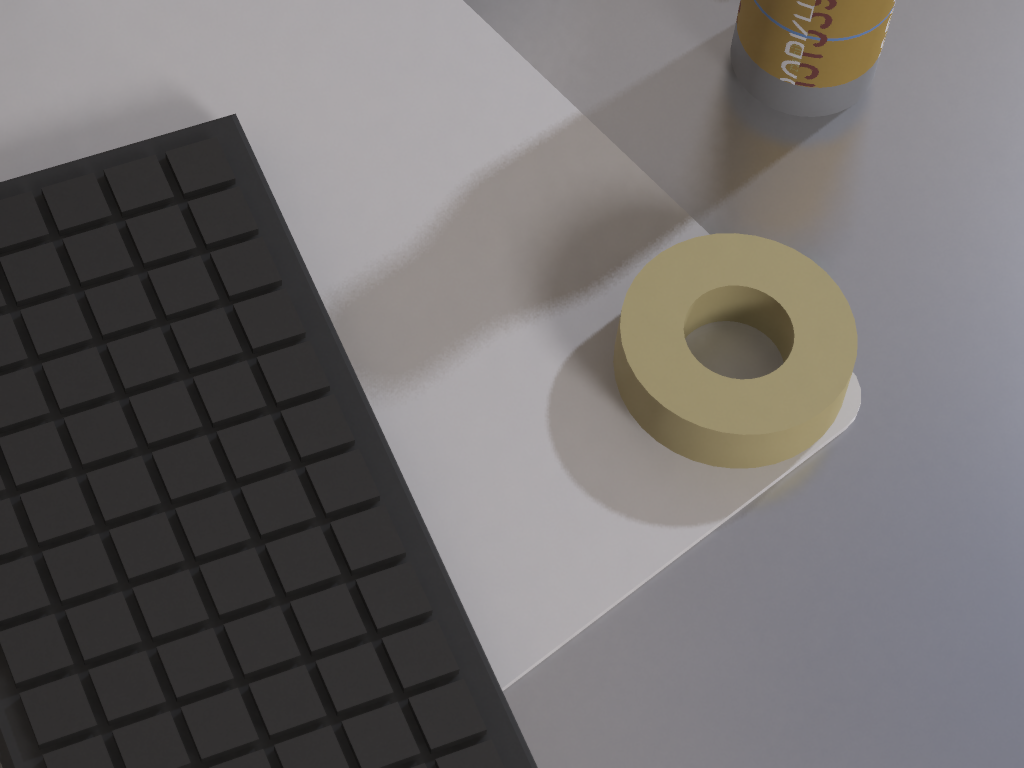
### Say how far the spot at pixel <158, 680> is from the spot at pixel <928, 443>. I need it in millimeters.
236

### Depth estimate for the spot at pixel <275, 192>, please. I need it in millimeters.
927

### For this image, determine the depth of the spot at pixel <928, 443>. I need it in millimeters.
901

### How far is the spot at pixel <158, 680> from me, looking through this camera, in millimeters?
825

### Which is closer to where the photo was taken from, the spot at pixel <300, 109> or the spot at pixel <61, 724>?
spot at pixel <61, 724>

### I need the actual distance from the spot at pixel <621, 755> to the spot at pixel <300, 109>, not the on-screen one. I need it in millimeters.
231

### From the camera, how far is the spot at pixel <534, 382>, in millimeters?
899

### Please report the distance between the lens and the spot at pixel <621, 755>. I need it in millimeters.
841

